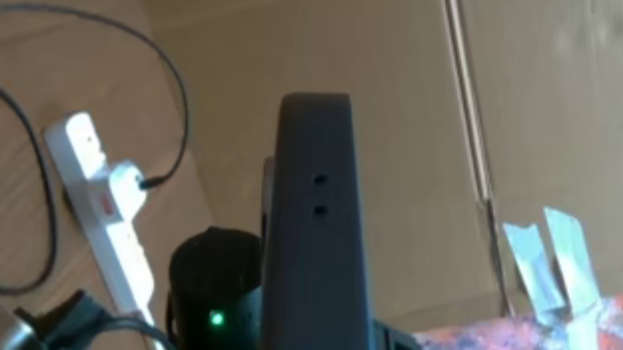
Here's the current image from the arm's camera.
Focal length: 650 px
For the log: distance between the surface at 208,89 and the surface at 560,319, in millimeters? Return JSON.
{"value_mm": 694}

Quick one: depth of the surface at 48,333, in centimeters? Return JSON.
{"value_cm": 30.6}

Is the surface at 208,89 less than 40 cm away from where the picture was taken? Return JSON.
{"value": false}

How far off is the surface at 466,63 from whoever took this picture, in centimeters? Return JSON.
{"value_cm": 95.7}

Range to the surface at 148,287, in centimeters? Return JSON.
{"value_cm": 69.3}

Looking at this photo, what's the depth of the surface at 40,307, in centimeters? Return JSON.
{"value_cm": 53.7}

